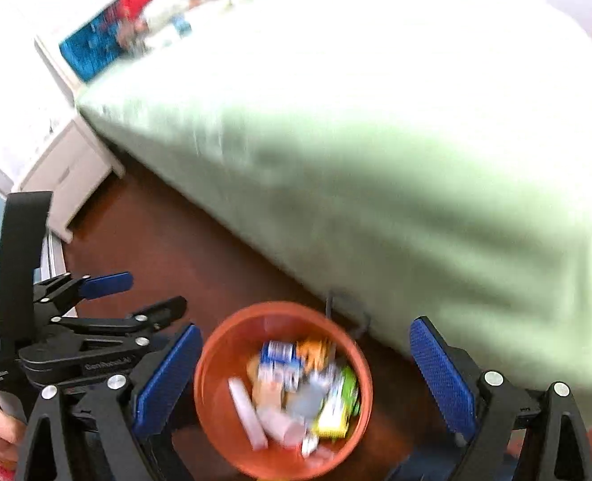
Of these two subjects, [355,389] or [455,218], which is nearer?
[455,218]

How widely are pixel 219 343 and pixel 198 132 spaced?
0.279m

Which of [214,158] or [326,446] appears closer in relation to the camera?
[214,158]

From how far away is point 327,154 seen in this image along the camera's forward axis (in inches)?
6.49

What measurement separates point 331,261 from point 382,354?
0.403 meters

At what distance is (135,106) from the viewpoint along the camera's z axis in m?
0.408

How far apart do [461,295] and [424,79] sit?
0.491ft

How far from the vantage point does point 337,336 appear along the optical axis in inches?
12.51

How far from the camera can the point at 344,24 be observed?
281mm

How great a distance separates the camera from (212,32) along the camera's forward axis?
1.875 feet

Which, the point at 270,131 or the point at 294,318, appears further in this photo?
the point at 294,318

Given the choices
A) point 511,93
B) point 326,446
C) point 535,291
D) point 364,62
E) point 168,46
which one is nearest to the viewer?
point 535,291

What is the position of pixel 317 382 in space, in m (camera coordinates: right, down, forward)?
(0.033, 0.225, 0.393)

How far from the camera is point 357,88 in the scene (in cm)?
16.9

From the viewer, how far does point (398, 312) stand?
220mm

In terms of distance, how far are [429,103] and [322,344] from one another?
1.199ft

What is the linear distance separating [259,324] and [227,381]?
11.7 cm

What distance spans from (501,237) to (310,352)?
35.4 cm

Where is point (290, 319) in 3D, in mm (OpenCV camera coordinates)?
(-9, 112, 375)

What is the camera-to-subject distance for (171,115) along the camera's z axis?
0.304 meters

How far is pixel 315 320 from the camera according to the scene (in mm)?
337

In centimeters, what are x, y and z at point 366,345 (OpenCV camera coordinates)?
(15.6, 23.5, 56.7)

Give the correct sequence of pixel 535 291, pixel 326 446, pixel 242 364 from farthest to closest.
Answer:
pixel 242 364 > pixel 326 446 > pixel 535 291
